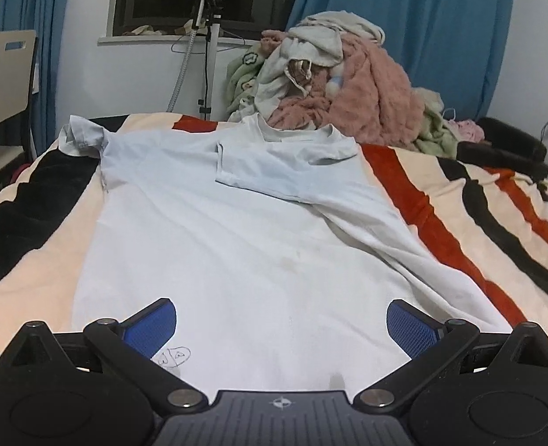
Operator: In this photo, does pixel (x=405, y=93) lie less than 250 cm from the point the shot was taken from?
Robot: yes
Operator: In this photo, does pixel (x=193, y=310) lie less than 35 cm from the point the shot was taken from?
Robot: yes
Operator: In this photo, does pixel (x=284, y=278) lie less than 10 cm from the point the shot was taken from?
Robot: no
Operator: In this photo, does pixel (x=287, y=368) lie less than 30 cm from the point the shot was taken from?
Robot: yes
Operator: In this photo, does pixel (x=401, y=32) lie less than 110 cm from the point the shot was taken from?
Robot: no
